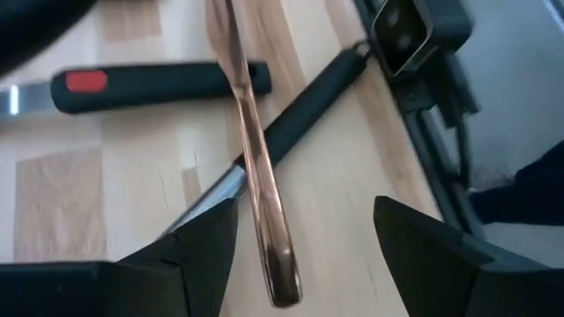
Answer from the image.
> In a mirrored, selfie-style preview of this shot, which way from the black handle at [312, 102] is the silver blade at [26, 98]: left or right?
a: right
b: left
a: right
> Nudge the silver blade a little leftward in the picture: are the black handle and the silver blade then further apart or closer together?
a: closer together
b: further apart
b: further apart
